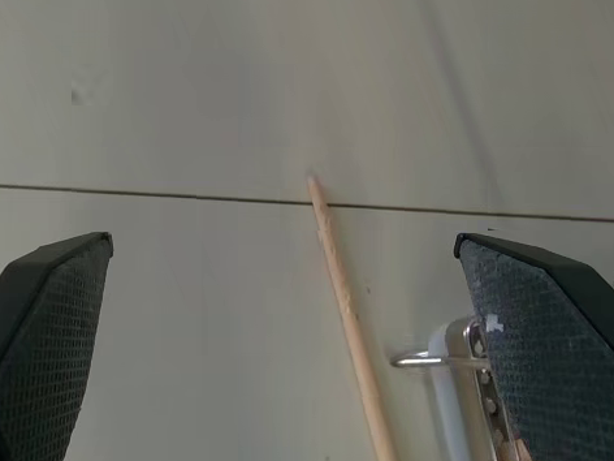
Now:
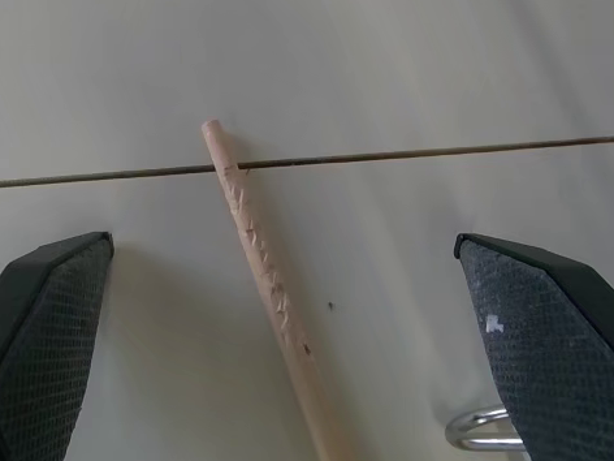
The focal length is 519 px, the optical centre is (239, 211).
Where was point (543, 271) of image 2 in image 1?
on the gripper
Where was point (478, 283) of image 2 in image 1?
on the gripper
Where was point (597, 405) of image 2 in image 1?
on the gripper
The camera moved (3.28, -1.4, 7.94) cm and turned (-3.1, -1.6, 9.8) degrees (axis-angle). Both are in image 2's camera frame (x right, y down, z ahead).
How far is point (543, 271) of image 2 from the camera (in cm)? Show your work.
Match in image 1: it moves with the camera, so can't triangulate
Depth ≈ 7.4 cm
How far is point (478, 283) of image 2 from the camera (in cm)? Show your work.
Match in image 1: it moves with the camera, so can't triangulate
Depth ≈ 9.5 cm
